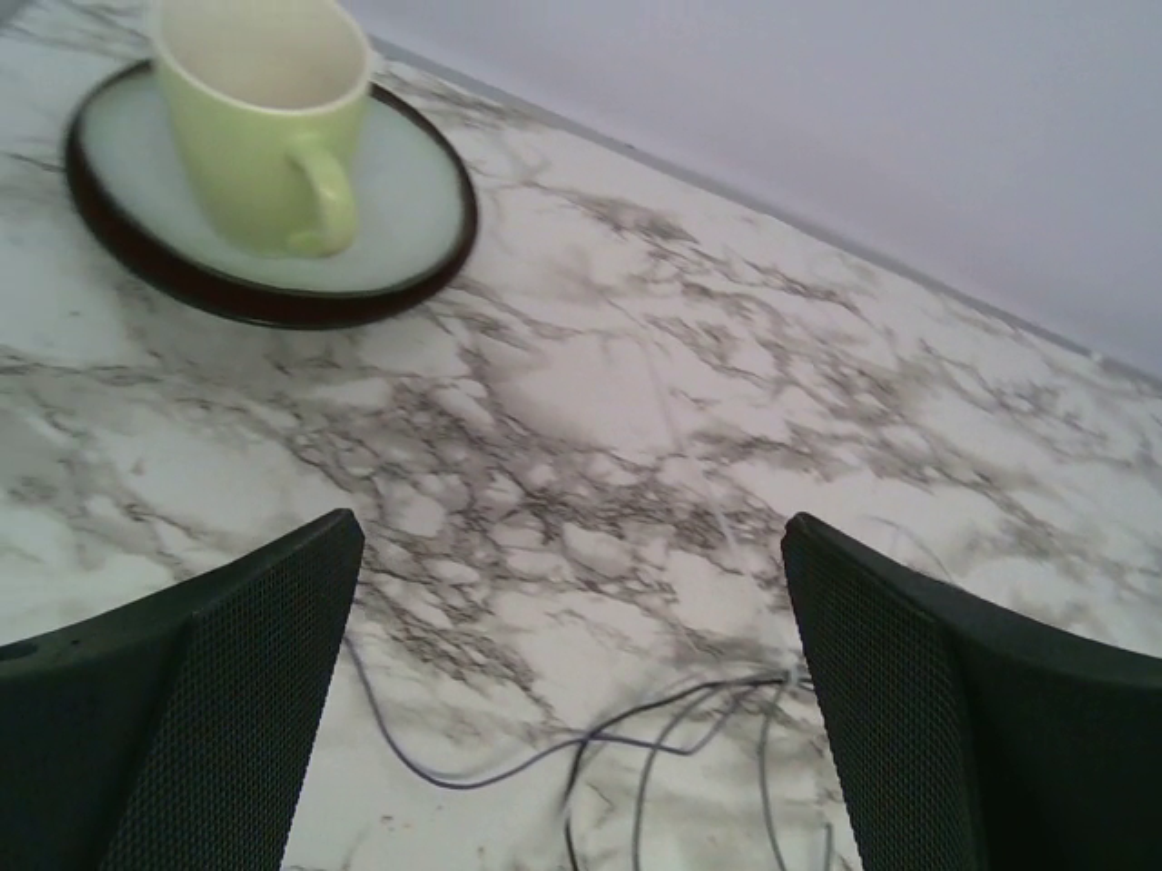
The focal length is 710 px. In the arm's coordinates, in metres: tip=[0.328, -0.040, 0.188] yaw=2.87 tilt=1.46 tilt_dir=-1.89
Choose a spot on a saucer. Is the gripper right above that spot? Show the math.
Saucer: at (131, 191)
Where the gripper would land: (401, 702)
Offset right in the picture ≈ -0.161 m
Offset up in the picture ≈ 0.212 m
Picture right, in the arm's axes = (cos(yaw), sin(yaw)) = (cos(2.87), sin(2.87)) = (-0.963, 0.268)
Picture up, in the arm's axes = (-sin(yaw), cos(yaw)) = (-0.268, -0.963)
Move = offset right · picture right + offset up · picture up = -0.161 · (-0.963, 0.268) + 0.212 · (-0.268, -0.963) = (0.098, -0.247) m
New position = tip + move = (0.328, -0.040) + (0.098, -0.247) = (0.426, -0.287) m
Distance to move = √(0.098² + (-0.247)²) = 0.266 m
Lined up (within 0.02 m)? 0.266 ≥ 0.02, so no
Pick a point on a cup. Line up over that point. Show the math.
Cup: at (264, 80)
Where the gripper would land: (401, 702)
Offset right in the picture ≈ -0.110 m
Offset up in the picture ≈ 0.243 m
Picture right, in the arm's axes = (cos(yaw), sin(yaw)) = (cos(2.87), sin(2.87)) = (-0.963, 0.268)
Picture up, in the arm's axes = (-sin(yaw), cos(yaw)) = (-0.268, -0.963)
Move = offset right · picture right + offset up · picture up = -0.110 · (-0.963, 0.268) + 0.243 · (-0.268, -0.963) = (0.041, -0.263) m
New position = tip + move = (0.328, -0.040) + (0.041, -0.263) = (0.369, -0.303) m
Distance to move = √(0.041² + (-0.263)²) = 0.266 m
Lined up to begin with (within 0.02 m)? 0.266 ≥ 0.02, so no
